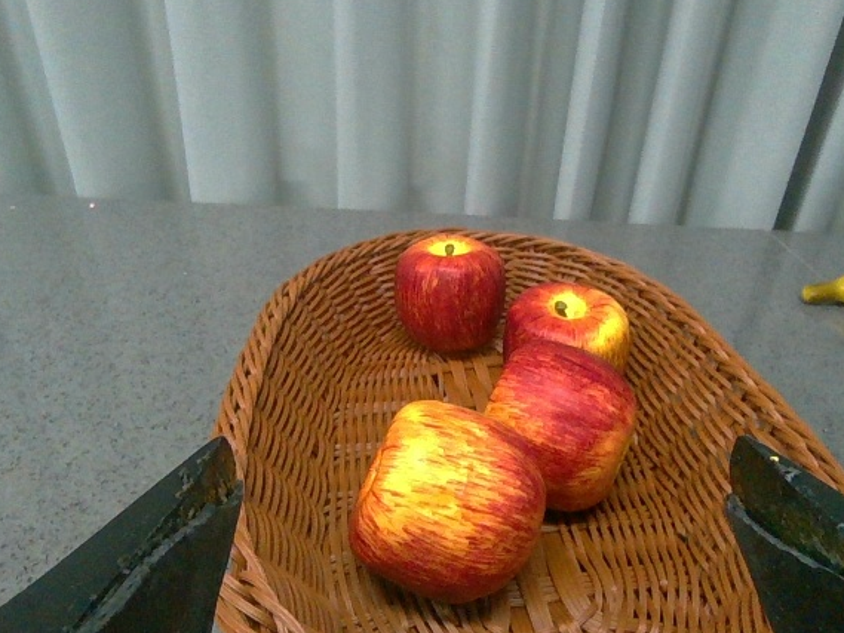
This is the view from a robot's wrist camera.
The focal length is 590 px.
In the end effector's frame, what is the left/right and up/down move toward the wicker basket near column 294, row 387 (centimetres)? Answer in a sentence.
Shift 7.2 centimeters left and 11.0 centimeters down.
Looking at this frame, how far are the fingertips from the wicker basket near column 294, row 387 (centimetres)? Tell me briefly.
Close to 21.2 centimeters.
